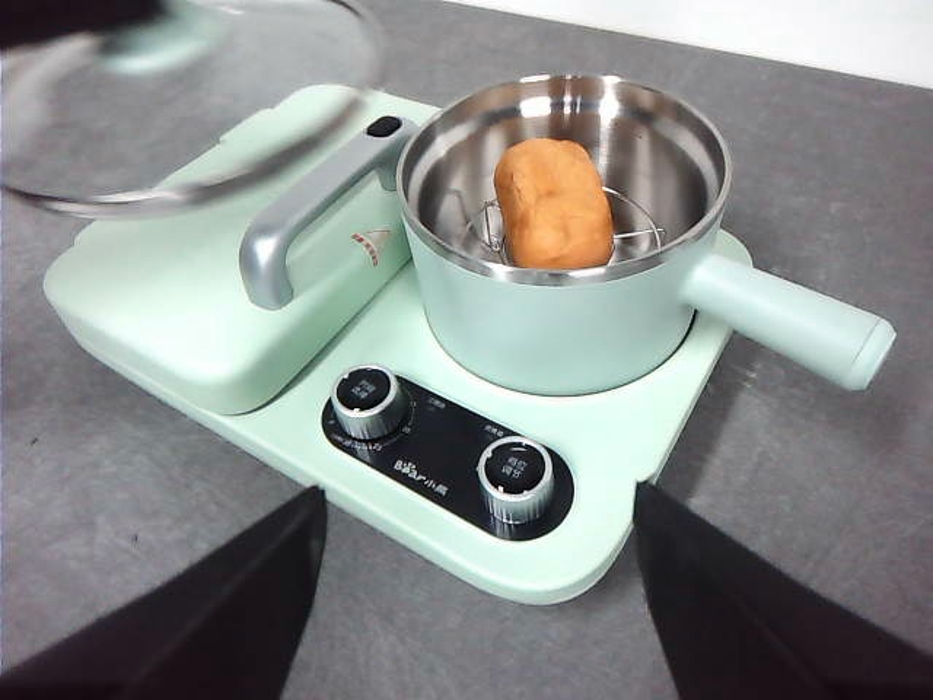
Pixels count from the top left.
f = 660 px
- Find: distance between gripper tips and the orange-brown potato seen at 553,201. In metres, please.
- About 0.211 metres.
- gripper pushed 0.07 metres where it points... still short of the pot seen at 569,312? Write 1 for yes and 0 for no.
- 1
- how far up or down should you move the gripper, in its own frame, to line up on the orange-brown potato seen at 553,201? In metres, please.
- 0.025 metres up.
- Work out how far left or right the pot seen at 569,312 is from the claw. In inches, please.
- 1.5 inches right.
